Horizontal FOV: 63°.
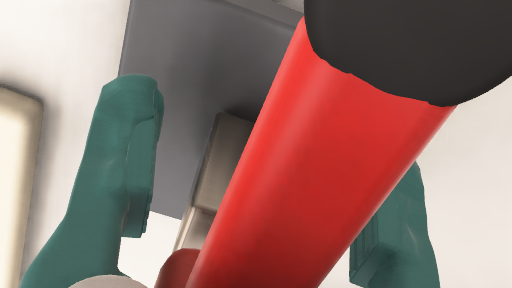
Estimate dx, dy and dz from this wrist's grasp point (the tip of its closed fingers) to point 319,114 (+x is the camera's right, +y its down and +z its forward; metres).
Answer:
(0.005, -0.002, -0.082)

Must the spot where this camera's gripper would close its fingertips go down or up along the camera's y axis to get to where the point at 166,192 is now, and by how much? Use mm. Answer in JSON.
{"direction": "down", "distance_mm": 19}

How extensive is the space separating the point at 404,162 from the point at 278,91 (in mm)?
15

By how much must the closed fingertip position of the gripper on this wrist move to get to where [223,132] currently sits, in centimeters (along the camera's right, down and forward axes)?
(-1.1, -0.3, 0.2)

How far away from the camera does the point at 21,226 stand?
18.9cm

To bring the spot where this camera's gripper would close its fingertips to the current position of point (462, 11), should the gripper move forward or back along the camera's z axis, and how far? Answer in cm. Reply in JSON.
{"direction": "back", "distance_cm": 8.9}

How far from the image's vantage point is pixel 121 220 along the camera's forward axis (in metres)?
0.08

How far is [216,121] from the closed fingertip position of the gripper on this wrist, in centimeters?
1.6

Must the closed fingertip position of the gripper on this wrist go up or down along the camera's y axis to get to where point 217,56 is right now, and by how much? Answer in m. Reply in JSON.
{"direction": "up", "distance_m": 0.025}

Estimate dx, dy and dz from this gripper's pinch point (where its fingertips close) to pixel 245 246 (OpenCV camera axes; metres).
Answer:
(-0.003, 0.014, -0.069)

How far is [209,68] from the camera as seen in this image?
4.95 inches

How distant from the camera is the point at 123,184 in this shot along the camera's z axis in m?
0.08

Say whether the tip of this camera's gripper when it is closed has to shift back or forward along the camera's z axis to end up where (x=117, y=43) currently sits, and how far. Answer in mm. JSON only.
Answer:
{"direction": "forward", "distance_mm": 20}

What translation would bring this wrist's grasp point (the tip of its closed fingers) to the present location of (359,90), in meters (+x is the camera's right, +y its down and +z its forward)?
(0.008, -0.004, -0.084)

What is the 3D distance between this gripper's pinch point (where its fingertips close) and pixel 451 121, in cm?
7.5

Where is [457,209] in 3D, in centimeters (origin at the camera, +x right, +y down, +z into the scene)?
(8.5, 2.8, 17.6)

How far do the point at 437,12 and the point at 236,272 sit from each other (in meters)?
0.04

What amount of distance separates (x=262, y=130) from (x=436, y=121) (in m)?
0.02

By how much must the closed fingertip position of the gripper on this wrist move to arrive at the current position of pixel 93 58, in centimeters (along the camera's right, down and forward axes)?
(-5.9, -2.9, 2.4)

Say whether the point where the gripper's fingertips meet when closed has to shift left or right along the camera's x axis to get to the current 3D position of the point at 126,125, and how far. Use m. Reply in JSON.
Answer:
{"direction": "left", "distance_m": 0.032}
